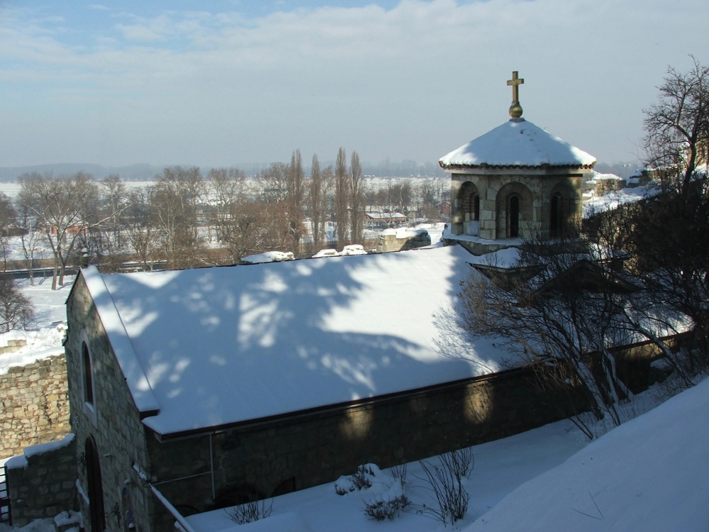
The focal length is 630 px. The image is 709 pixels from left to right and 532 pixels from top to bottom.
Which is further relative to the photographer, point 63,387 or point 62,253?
point 62,253

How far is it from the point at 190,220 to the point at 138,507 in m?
40.2

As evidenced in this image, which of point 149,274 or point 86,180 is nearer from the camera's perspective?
point 149,274

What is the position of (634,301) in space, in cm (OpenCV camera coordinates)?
(477, 60, 1062)

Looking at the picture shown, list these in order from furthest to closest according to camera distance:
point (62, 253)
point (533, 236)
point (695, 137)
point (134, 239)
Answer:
point (62, 253)
point (134, 239)
point (695, 137)
point (533, 236)

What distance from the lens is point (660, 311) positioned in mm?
11031

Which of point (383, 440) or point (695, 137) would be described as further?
point (695, 137)

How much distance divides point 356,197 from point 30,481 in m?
35.6

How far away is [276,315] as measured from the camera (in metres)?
10.0

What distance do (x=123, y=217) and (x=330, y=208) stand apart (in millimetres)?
24968

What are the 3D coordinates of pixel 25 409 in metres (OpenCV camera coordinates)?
(-8.59, 3.75, 16.31)

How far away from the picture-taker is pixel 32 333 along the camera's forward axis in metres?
22.5

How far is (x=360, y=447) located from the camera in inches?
362

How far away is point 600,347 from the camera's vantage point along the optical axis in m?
9.81

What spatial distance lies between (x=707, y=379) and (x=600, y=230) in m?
4.16

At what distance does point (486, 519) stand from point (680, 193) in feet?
27.3

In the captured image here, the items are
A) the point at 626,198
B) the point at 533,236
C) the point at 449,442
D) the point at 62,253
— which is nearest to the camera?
the point at 449,442

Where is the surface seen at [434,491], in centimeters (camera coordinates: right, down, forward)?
(100, 280, 775)

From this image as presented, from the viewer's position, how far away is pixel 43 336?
70.6ft

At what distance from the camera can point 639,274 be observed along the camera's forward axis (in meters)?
10.7

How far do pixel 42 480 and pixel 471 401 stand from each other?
28.5 feet

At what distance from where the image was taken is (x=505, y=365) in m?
10.3

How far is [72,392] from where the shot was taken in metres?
11.7
